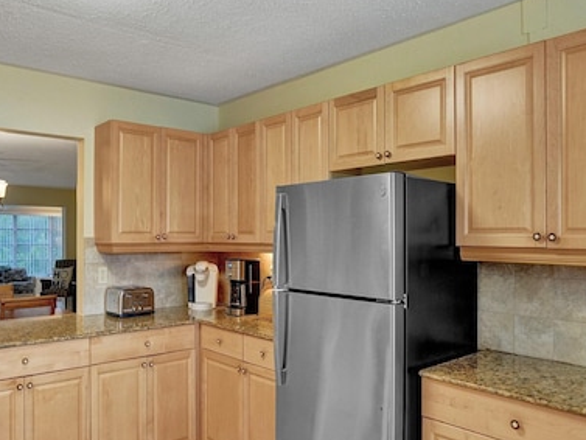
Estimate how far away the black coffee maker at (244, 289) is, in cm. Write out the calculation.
Edges: (242, 258), (242, 314)
True size: about 37.9 cm
Apparent size = 314 - 258 = 56 px
Focal length: about 510 px
Distance from the camera = focal length * true size / apparent size = 510 * 37.9 / 56 = 345.2 cm
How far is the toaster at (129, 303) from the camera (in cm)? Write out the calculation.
Edges: (104, 301), (155, 301)
True size: about 33.2 cm
Apparent size = 155 - 104 = 51 px
Distance from the camera = focal length * true size / apparent size = 510 * 33.2 / 51 = 332.0 cm
